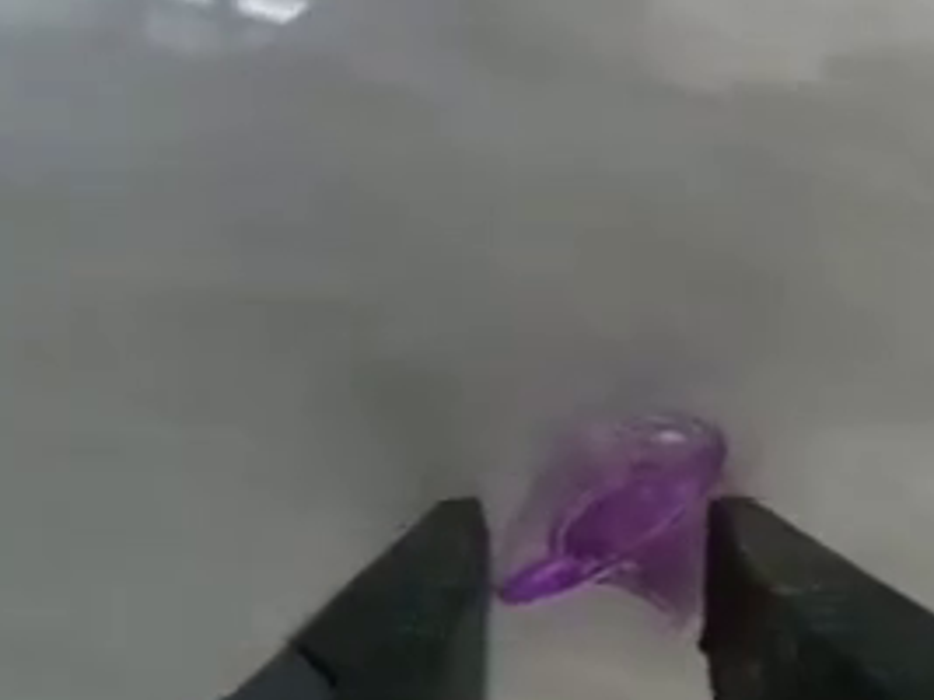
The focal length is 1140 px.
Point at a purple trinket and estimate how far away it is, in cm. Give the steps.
Position in the image: (617, 516)
Edges: (522, 504), (703, 519)
Apparent span = sqrt((703 - 522)^2 + (519 - 504)^2) = 182 px
Physical span ≈ 1.6 cm
Distance = focal length * physical span / apparent span = 1140 * 1.6 / 182 = 10.0 cm
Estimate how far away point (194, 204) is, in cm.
9.0
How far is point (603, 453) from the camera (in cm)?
10.0
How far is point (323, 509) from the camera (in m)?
0.100
